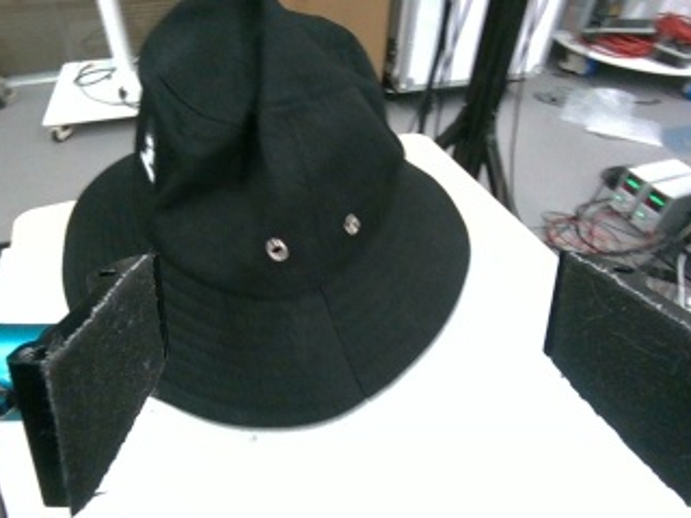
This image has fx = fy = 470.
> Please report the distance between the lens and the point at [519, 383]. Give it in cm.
41.2 cm
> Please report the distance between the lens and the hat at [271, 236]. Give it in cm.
22.2 cm
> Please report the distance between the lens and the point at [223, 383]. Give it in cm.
23.2 cm
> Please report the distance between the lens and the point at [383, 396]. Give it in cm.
39.3 cm
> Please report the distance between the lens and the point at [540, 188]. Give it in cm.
181.4 cm
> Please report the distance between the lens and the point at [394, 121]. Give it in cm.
212.2 cm
